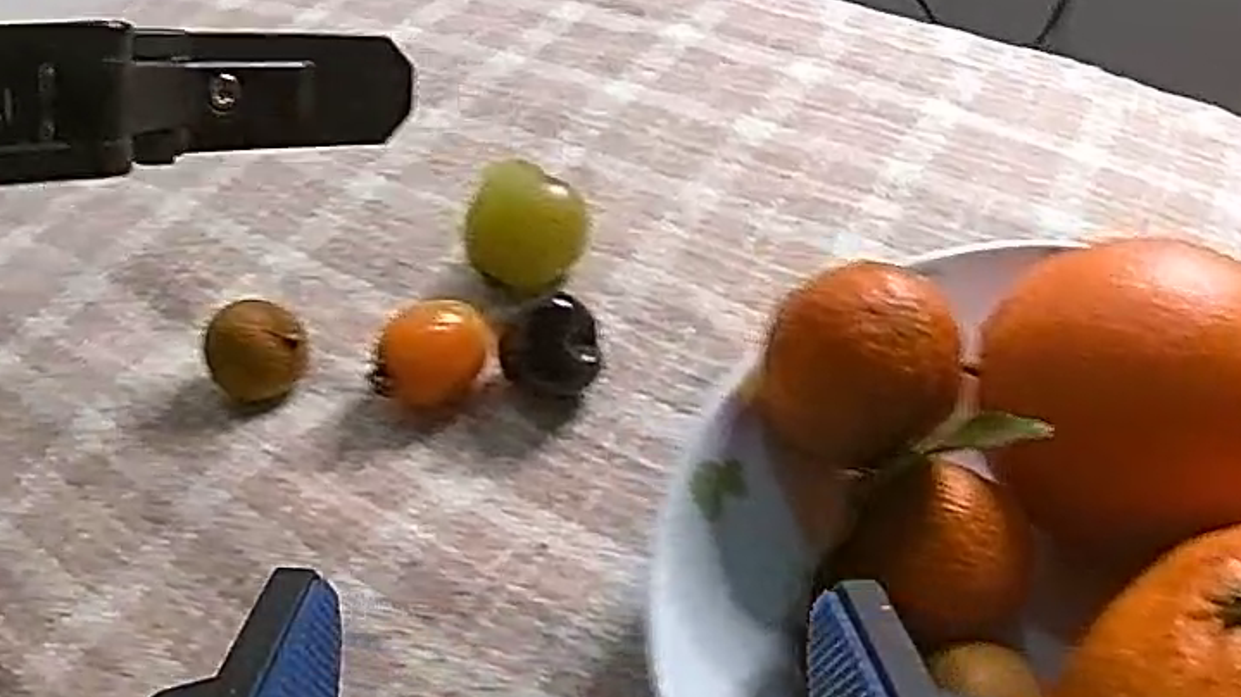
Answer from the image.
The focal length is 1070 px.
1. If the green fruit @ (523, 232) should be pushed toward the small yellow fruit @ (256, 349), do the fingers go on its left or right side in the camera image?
right
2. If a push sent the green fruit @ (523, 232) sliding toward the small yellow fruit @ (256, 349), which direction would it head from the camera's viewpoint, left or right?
left
